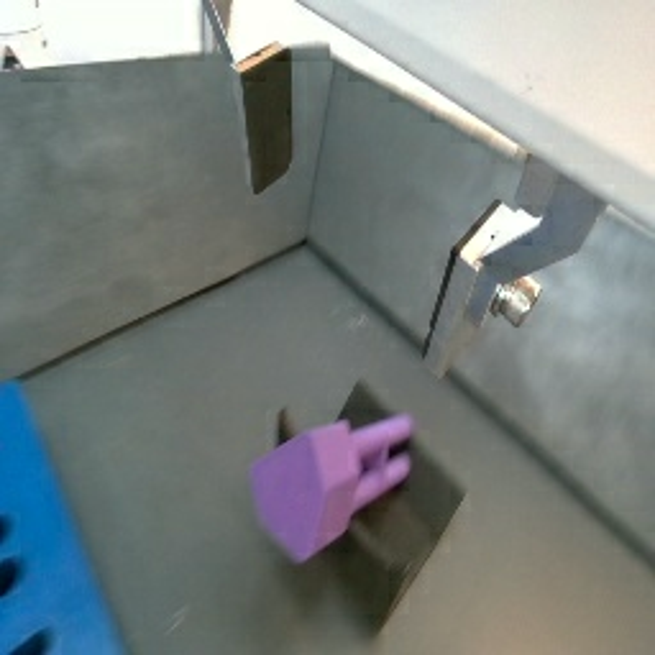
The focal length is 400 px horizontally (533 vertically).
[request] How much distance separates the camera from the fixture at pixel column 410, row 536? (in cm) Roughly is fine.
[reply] Somewhere near 33 cm.
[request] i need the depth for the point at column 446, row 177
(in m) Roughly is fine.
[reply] Roughly 0.50 m.
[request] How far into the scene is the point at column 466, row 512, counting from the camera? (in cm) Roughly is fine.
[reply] That's 36 cm.
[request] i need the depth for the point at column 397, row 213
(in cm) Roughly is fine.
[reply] Roughly 52 cm from the viewpoint.
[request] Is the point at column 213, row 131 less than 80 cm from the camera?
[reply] yes
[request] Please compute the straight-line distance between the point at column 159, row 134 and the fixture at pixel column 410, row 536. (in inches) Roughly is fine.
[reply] Just about 16 in.
